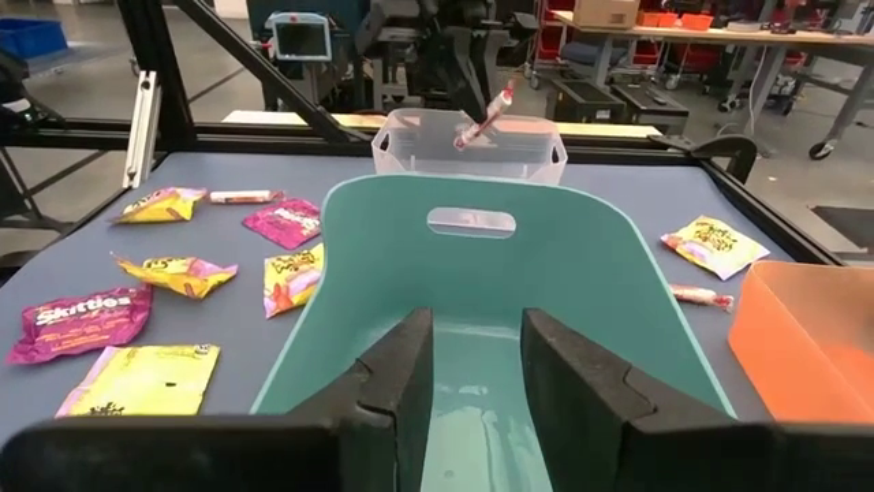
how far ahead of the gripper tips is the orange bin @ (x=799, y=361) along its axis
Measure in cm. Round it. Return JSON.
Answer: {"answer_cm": 13}
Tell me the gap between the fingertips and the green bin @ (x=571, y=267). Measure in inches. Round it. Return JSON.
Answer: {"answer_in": 8}
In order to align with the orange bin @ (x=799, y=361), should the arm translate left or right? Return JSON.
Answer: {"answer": "right"}
